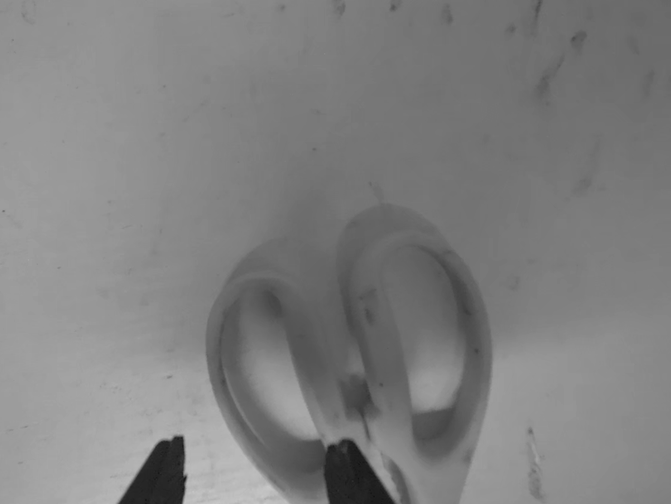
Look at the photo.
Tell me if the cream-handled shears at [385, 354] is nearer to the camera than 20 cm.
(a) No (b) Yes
b
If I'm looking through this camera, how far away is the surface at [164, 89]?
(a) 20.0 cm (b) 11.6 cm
b
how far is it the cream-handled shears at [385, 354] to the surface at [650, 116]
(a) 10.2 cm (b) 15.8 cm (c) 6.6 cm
a
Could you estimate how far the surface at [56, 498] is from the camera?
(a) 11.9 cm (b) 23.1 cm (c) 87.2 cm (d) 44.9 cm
a
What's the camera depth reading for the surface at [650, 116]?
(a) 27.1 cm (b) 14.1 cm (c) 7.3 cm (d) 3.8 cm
b
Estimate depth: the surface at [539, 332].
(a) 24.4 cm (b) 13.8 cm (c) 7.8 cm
b
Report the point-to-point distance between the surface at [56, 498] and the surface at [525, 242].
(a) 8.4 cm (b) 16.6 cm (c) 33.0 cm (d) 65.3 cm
b
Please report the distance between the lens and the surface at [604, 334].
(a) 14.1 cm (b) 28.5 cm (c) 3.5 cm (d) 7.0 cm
a
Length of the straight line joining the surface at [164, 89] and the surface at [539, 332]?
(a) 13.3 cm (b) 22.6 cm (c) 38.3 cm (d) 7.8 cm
a
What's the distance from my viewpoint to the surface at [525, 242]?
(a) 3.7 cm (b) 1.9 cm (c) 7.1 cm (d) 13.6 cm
d
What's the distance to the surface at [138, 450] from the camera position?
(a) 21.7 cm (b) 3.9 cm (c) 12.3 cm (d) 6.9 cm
c
